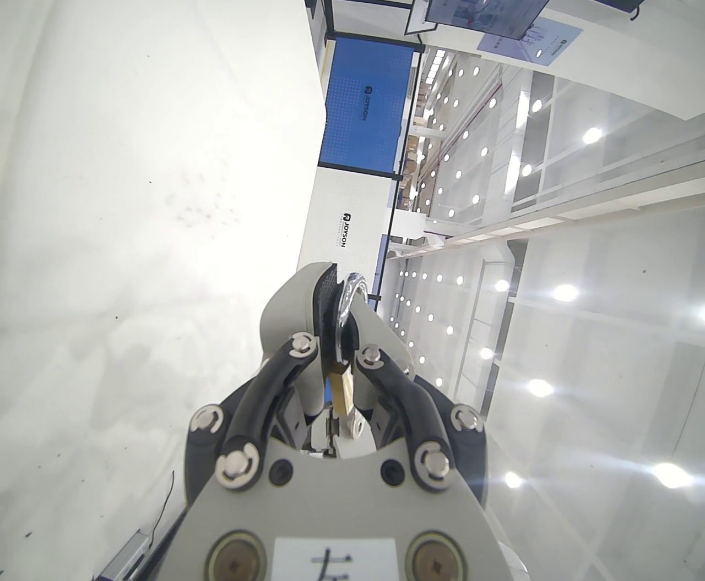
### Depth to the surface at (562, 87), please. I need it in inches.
around 229.5 in

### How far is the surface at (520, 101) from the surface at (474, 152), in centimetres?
around 177.0 cm

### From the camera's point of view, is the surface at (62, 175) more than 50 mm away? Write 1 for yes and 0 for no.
1

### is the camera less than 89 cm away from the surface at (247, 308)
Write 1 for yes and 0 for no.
1

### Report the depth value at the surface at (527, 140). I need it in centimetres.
around 679.4 cm

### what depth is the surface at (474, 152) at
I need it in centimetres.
around 827.9 cm

